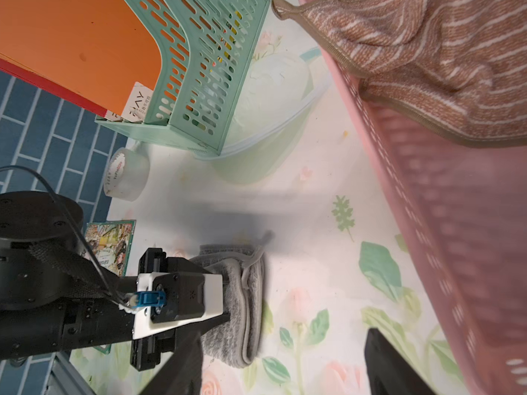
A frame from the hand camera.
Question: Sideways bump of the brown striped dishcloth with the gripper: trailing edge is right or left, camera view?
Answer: left

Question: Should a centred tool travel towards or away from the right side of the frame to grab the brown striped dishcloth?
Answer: towards

